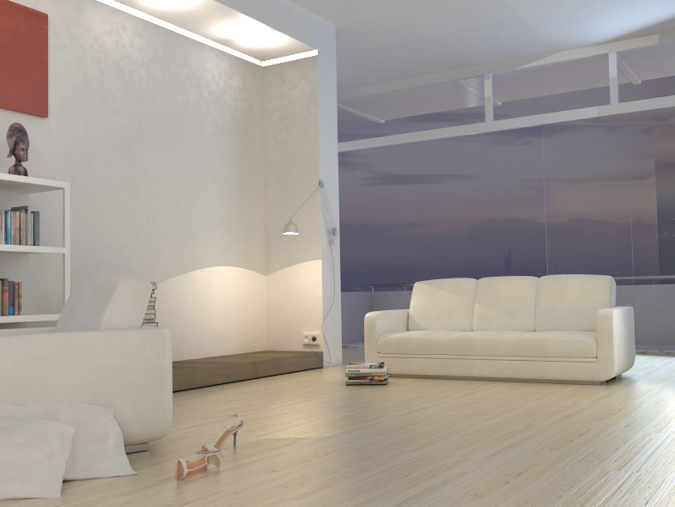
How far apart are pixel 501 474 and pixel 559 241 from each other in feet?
21.2

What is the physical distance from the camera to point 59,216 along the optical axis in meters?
5.95

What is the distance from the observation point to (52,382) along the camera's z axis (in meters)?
3.27

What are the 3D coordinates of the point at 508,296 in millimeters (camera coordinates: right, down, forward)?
(1510, 382, 6652)

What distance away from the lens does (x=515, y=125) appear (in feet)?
30.6

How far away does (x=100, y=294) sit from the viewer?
146 inches

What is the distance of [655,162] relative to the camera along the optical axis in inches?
332

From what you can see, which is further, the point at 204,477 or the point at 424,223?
the point at 424,223

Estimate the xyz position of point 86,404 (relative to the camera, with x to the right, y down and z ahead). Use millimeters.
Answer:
(-1084, 652, 3338)

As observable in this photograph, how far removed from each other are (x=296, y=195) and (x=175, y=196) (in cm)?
137

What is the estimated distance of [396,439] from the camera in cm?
373

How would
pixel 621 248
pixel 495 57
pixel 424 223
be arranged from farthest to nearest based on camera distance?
pixel 424 223
pixel 495 57
pixel 621 248

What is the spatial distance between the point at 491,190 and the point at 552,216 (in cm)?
563

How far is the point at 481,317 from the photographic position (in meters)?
6.73

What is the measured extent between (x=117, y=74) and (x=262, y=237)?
231 cm

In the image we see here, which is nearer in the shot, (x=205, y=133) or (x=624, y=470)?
(x=624, y=470)

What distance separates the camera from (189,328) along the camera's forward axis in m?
7.07

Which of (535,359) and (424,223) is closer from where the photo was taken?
(535,359)

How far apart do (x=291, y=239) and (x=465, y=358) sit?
2488mm

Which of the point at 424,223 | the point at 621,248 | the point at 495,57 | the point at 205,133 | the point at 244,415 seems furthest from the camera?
the point at 424,223

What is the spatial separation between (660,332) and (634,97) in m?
8.70

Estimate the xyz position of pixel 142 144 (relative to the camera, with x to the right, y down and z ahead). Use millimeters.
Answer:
(-1687, -944, 6704)

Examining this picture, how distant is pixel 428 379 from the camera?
6356mm
